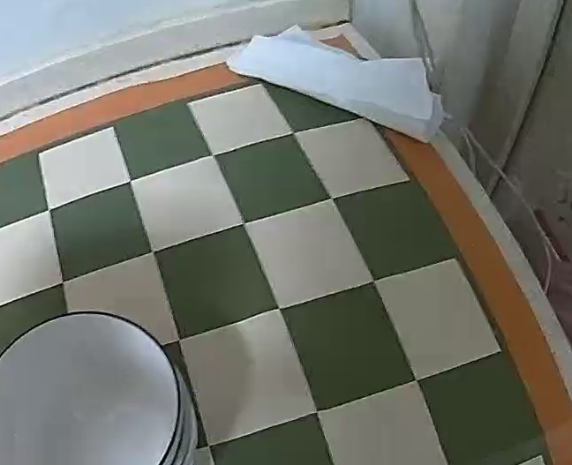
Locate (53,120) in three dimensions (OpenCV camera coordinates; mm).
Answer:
(-213, -117, 488)

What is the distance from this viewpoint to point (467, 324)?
0.370 metres

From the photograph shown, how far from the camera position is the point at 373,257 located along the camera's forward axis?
398mm

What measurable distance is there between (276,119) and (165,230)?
5.78 inches

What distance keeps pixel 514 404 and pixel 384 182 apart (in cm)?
19.3

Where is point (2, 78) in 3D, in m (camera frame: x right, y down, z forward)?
(-0.261, -0.167, 0.474)

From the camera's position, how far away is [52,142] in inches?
18.54

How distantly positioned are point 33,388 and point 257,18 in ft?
1.388

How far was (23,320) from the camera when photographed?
36.6 cm

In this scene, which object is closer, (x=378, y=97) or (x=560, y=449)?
(x=560, y=449)

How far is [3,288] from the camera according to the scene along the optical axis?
38.1 centimetres

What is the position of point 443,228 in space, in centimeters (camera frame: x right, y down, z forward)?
(12.3, -0.9, 41.5)

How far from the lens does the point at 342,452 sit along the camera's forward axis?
31.9 centimetres

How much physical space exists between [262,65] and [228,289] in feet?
0.768

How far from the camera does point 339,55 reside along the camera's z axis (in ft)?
1.600

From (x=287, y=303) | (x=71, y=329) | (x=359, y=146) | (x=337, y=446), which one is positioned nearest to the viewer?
(x=71, y=329)

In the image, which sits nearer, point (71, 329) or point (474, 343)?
point (71, 329)

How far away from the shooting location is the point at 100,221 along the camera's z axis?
415 mm

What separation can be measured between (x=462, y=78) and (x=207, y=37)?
26.0 cm

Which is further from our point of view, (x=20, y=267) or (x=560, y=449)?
(x=20, y=267)

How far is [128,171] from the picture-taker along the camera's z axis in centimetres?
44.5

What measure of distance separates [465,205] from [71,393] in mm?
327

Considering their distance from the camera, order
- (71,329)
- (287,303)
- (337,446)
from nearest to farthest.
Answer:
(71,329) < (337,446) < (287,303)
